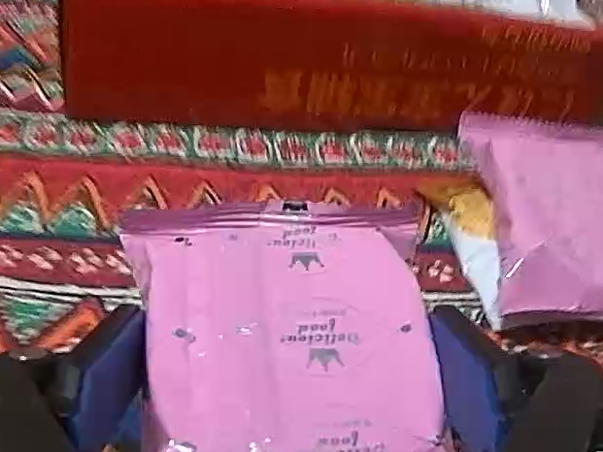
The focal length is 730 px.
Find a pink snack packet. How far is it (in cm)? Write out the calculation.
Pixel: (292, 350)
Edge pixels: (146, 368), (436, 352)
Size in the image = sqrt((436 - 146)**2 + (368 - 352)**2) = 290 px
True size ~ 5.3 cm
Depth = focal length * true size / size in the image = 730 * 5.3 / 290 = 13.3 cm
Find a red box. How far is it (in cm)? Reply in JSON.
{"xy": [355, 69], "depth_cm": 31.3}
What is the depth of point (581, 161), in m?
0.28
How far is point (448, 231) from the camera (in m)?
0.28
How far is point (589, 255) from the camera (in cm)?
23.4
